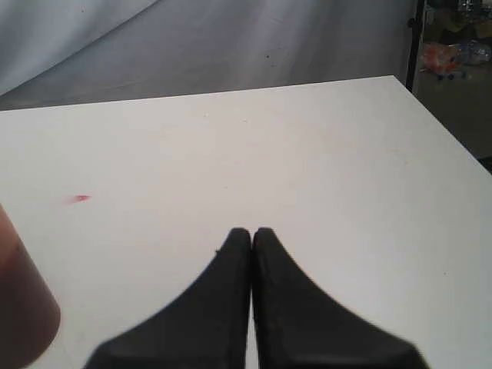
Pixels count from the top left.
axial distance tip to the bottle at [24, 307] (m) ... 0.129
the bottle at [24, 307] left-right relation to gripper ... left
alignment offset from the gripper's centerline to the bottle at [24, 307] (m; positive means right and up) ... -0.163, -0.120
